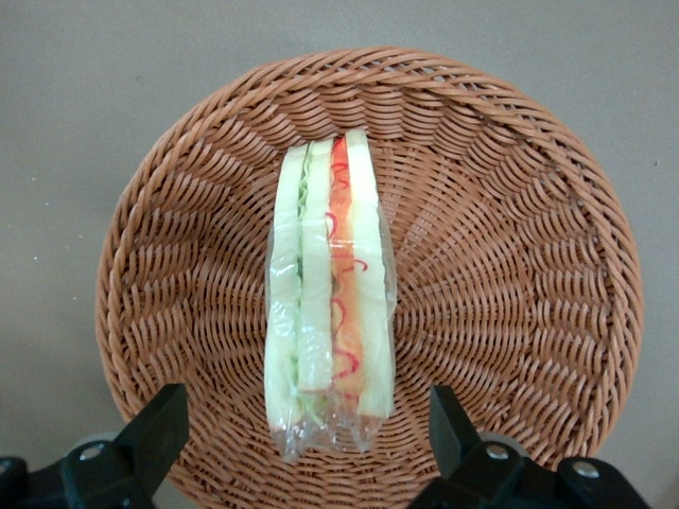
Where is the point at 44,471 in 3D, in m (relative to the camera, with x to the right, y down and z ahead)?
(-0.077, 0.055, 0.106)

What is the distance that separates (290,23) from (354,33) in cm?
3.9

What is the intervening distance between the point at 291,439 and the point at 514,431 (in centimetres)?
17.3

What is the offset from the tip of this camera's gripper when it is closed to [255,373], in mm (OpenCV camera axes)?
(-45, 23, 107)

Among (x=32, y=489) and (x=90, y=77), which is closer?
(x=32, y=489)

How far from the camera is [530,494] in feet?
0.321

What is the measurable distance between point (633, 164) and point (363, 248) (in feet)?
0.632

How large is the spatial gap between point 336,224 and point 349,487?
0.635ft

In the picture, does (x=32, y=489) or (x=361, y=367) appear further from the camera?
(x=361, y=367)

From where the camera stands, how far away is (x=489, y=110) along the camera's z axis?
0.630 ft

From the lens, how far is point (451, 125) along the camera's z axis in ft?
0.702

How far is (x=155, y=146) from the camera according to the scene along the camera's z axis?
203 mm

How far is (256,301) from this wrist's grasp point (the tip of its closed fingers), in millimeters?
110

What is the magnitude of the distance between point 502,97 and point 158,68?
0.200 meters

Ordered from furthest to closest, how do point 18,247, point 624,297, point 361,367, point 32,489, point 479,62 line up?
point 18,247
point 479,62
point 624,297
point 361,367
point 32,489

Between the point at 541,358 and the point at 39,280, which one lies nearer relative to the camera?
the point at 541,358

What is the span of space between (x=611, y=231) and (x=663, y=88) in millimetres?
109

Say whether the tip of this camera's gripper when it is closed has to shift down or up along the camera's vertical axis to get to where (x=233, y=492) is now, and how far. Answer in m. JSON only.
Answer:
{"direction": "down", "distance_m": 0.093}

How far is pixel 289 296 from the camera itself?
0.166m

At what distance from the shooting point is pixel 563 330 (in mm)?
242

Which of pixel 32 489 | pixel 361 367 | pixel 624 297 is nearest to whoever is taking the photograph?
pixel 32 489

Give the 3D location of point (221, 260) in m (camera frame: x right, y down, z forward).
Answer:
(-0.076, 0.000, 0.259)

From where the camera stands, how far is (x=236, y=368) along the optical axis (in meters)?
0.271

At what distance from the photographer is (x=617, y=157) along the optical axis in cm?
24.9

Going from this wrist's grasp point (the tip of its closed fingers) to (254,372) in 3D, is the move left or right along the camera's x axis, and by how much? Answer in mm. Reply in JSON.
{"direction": "left", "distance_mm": 46}

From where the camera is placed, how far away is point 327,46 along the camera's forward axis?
24.3 centimetres

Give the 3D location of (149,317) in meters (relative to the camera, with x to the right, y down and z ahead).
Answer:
(-0.115, 0.034, 0.243)
